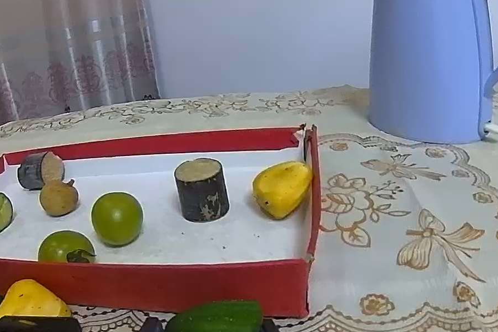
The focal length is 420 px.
### For my lab report, what is the width of the yellow fruit at [281, 186]? No need to be exact.
0.04 m

### Which has the larger distance to the camera, the yellow fruit at [281, 186] or the blue kettle at [432, 76]?
The blue kettle

### What depth would a depth sensor at the camera report for the green lime at [65, 246]? No need to be exact.
0.23 m

